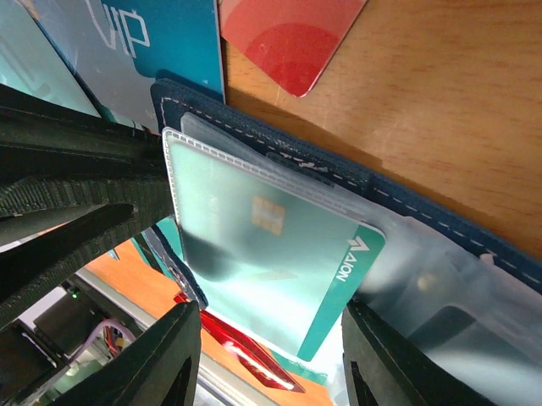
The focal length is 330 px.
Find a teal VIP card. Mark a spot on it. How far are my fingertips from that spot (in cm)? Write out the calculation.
Where the fingertips would meet: pixel (270, 318), depth ≈ 9.5 cm
Teal VIP card: pixel (279, 262), depth ≈ 9.0 cm
Forward = object depth - fingertip depth = 9.0 - 9.5 = -0.5 cm
Right of the fingertips ≈ 0.2 cm
Down from the fingertips ≈ -1.7 cm
Distance = √(forward² + right² + down²) = √((-0.5)² + 0.2² + (-1.7)²) = 1.8 cm
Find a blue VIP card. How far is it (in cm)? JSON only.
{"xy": [119, 46], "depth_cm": 8.5}
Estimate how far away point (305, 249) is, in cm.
8.2
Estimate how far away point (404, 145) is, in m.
0.059
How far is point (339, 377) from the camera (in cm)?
12.5
